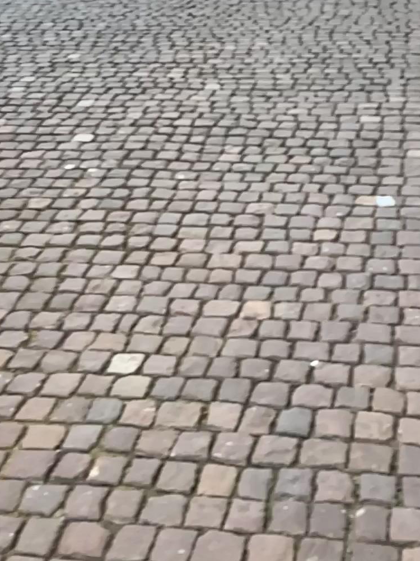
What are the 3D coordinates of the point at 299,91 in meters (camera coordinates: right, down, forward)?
(0.49, -1.03, 4.79)

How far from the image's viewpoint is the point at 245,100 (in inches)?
186

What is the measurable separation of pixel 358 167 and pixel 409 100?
92cm

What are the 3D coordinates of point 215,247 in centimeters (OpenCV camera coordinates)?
(2, -12, 329)

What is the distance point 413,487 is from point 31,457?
3.20 ft

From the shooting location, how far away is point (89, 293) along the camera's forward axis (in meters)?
3.06

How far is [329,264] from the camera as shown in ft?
10.2

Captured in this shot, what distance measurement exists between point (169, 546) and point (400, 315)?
1.14 meters

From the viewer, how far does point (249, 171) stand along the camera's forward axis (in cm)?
390

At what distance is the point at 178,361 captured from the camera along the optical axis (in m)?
2.64

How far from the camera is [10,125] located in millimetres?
4700

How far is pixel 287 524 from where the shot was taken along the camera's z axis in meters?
2.00

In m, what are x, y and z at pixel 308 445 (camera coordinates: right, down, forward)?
(0.25, 0.42, 2.24)

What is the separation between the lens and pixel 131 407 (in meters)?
2.46

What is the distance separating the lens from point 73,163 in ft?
13.6
